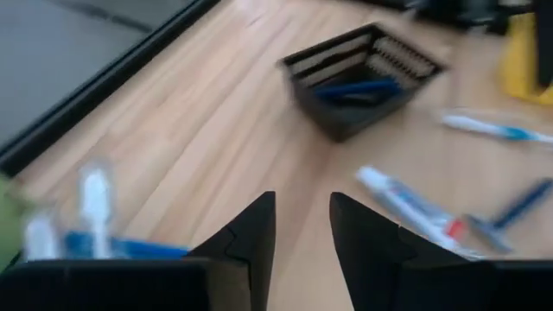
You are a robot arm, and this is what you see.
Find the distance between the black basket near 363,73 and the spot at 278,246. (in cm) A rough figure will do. 26 cm
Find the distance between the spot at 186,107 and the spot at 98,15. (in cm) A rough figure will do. 224 cm
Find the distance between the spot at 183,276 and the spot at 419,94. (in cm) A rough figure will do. 39 cm
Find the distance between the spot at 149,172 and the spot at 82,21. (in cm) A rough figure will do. 229 cm
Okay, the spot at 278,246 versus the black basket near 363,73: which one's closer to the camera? the spot at 278,246
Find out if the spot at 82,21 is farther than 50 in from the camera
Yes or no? yes
